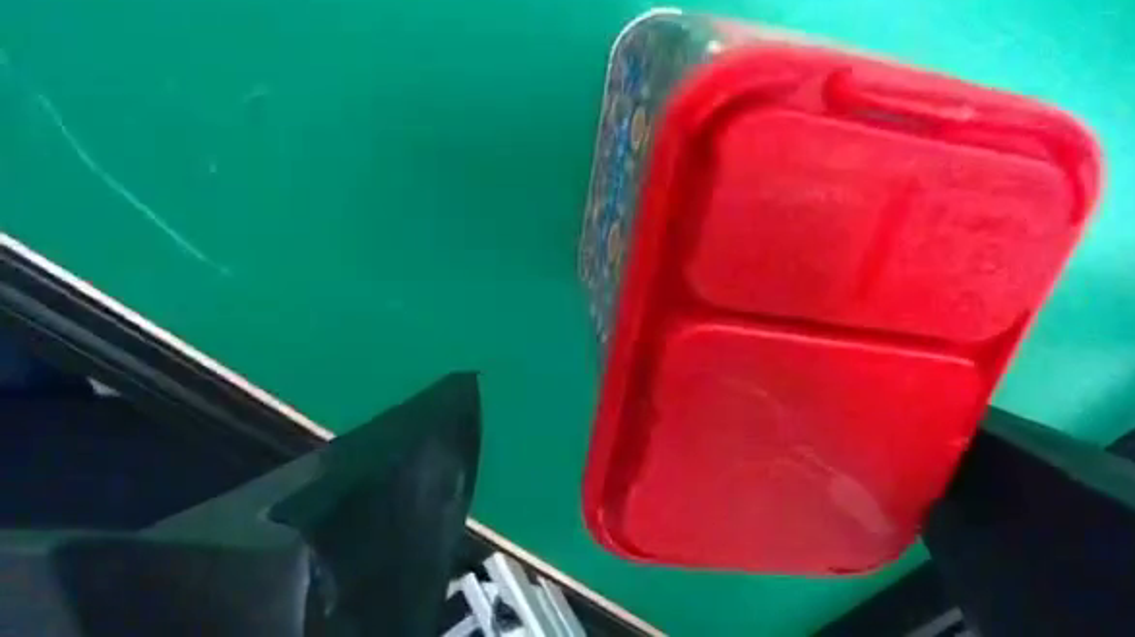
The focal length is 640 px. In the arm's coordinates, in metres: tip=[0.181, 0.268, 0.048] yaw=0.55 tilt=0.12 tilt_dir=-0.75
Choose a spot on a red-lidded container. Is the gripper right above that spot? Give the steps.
Red-lidded container: pixel (833, 308)
Spot straight below the gripper: (688, 397)
Gap right in the image ≈ 0.011 m
Gap up in the image ≈ 0.034 m
Image right, in the arm's axes = (cos(yaw), sin(yaw)) = (cos(0.55), sin(0.55)) = (0.853, 0.523)
Image up, in the arm's axes = (-sin(yaw), cos(yaw)) = (-0.523, 0.853)
Move = gap right × image right + gap up × image up = 0.011 × (0.853, 0.523) + 0.034 × (-0.523, 0.853) = (-0.008, 0.035) m
Goal = tip + move = (0.181, 0.268) + (-0.008, 0.035) = (0.173, 0.303) m
Distance to move = √((-0.008)² + 0.035²) = 0.036 m
Lined up (within 0.02 m)? 0.036 ≥ 0.02, so no
